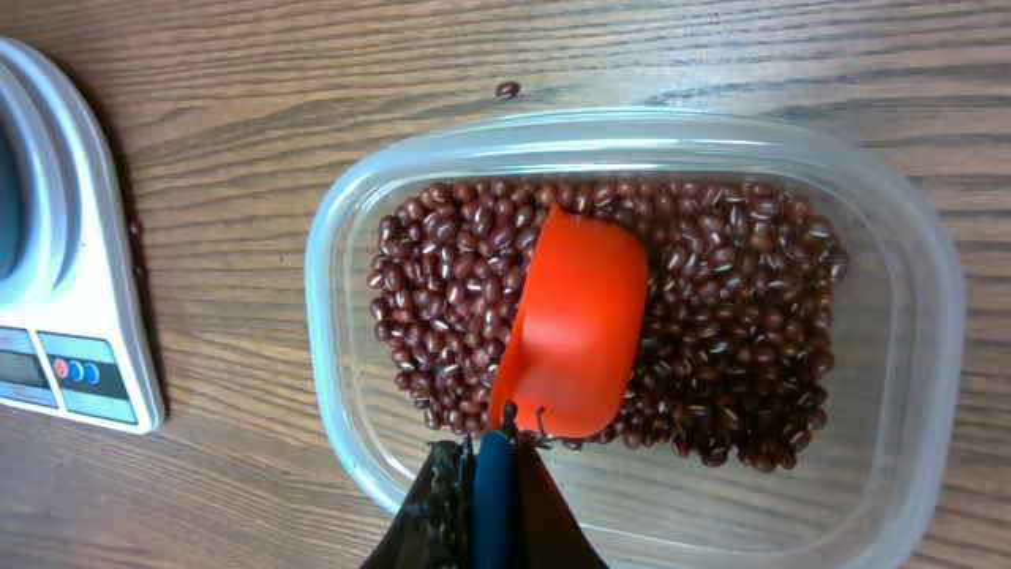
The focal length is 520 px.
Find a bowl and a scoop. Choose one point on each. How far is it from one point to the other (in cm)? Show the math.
Bowl: at (668, 512), depth: about 20.3 cm
Scoop: at (566, 364), depth: about 12.1 cm
Offset in the image plane: about 8.9 cm
Depth offset = 20.3 - 12.1 = 8.2 cm
Distance = sqrt(offset in the image plane^2 + depth offset^2) = sqrt(8.9^2 + 8.2^2) = 12.1 cm
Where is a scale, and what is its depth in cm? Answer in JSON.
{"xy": [75, 354], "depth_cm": 29.6}
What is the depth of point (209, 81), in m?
0.245
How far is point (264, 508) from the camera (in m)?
0.291
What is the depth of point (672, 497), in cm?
20.1
